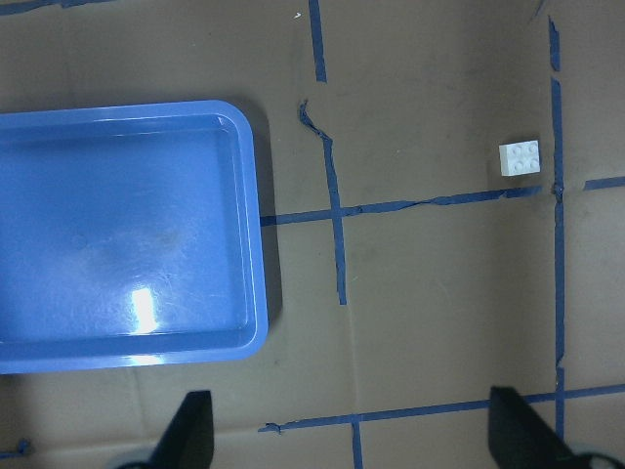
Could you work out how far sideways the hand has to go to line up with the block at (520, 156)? Right 19.5 centimetres.
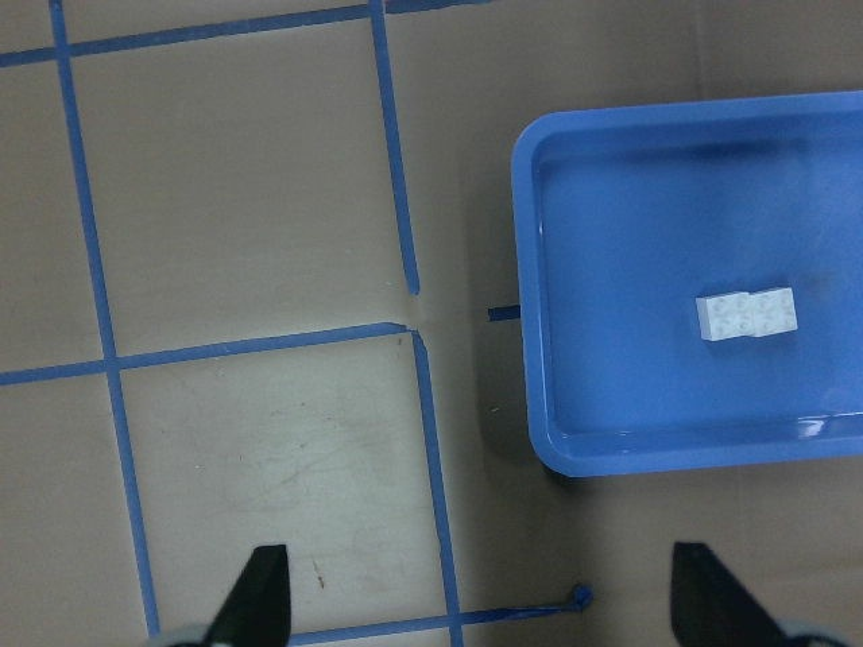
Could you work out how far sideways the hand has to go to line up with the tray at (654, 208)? Right 15.6 centimetres.
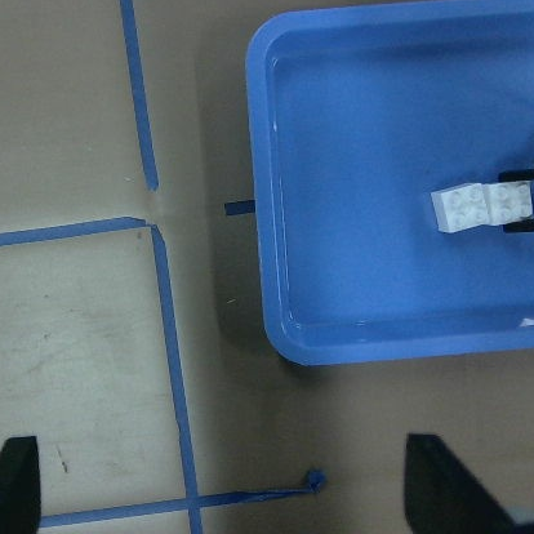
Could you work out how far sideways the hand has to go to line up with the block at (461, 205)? Right 20.4 centimetres.
